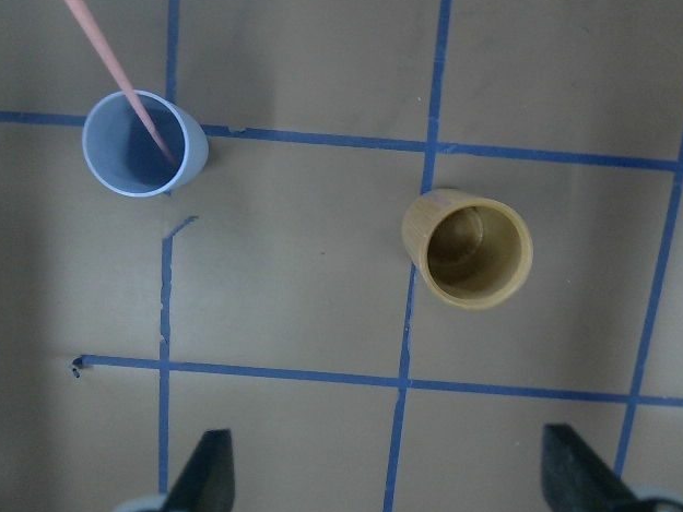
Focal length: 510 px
the surface at (572, 359) z distance from camera - 507 millimeters.
the surface at (376, 191) range from camera - 479 millimeters.
the surface at (398, 236) z distance from camera - 487 millimeters.
estimated 3D distance, the surface at (501, 114) to the surface at (398, 236) - 146 millimeters.
lens-to-surface at (501, 114) distance - 462 millimeters.
measured depth of the surface at (128, 40) - 460 millimeters.
